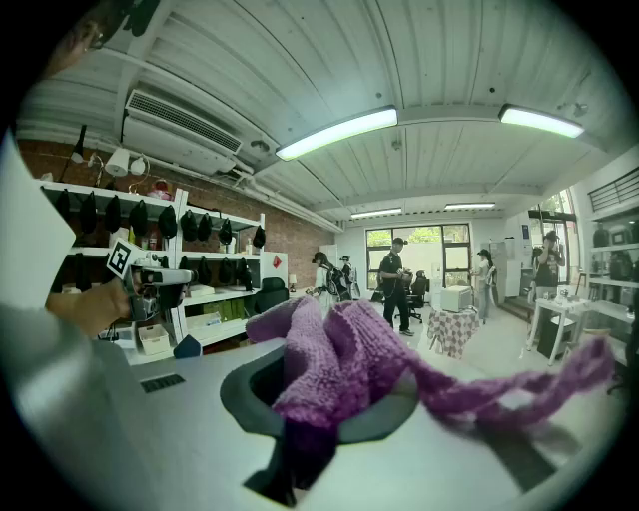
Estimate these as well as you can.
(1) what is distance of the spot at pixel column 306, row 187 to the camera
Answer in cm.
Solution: 313.2 centimeters, roughly.
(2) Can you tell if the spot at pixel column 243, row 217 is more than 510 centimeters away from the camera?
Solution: no
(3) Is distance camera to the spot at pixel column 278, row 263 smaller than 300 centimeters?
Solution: yes
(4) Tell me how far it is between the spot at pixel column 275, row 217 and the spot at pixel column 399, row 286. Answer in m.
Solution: That's roughly 2.891 meters.
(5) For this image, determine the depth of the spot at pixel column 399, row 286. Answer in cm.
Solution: Roughly 250.1 centimeters from the viewpoint.
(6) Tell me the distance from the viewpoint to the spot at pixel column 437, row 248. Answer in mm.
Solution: Depth: 4467 millimeters.
